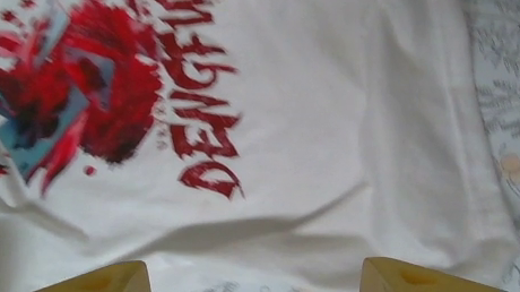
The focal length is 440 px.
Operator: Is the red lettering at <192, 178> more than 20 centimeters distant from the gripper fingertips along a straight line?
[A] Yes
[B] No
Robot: A
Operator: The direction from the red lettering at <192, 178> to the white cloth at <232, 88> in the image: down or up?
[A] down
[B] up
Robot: B
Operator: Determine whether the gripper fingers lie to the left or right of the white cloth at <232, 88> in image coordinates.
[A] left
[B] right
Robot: B
